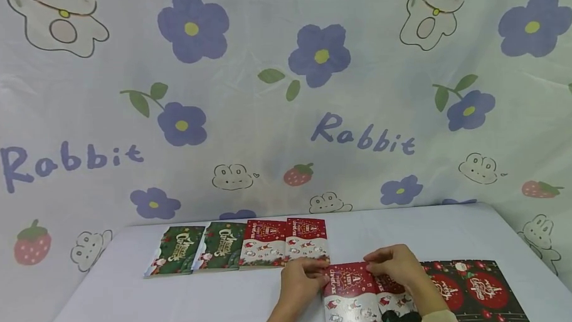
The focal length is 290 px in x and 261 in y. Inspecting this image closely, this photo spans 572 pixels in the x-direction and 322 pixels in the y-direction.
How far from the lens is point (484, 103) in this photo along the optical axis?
1.953ft

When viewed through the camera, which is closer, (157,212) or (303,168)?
(303,168)

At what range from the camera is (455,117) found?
62.2 centimetres

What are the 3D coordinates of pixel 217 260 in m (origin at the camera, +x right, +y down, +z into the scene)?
(-0.148, 0.244, 0.672)

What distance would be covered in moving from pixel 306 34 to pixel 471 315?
63.7 centimetres

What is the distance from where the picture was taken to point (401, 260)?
512 mm

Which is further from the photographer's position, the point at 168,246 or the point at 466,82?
the point at 168,246

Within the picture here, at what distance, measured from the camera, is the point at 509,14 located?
1.625 ft

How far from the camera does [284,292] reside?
1.681 ft

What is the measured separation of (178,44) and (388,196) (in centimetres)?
60.8

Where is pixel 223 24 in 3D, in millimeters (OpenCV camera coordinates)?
(-100, -248, 500)

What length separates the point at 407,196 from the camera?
76.3cm

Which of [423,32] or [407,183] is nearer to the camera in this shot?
[423,32]

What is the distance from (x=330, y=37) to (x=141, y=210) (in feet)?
2.120

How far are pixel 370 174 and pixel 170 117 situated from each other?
465 mm

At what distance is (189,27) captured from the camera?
1.659ft

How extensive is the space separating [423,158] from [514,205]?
273mm

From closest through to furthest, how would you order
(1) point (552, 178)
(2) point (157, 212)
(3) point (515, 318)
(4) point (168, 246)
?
(3) point (515, 318) < (1) point (552, 178) < (4) point (168, 246) < (2) point (157, 212)

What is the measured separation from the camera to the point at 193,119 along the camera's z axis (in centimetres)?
61.6

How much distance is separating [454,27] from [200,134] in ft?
1.806

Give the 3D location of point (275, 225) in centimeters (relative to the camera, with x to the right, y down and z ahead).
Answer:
(-2.5, 18.3, 75.9)

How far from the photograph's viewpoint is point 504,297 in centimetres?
51.7

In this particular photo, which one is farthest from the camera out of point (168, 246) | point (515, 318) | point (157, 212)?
point (157, 212)
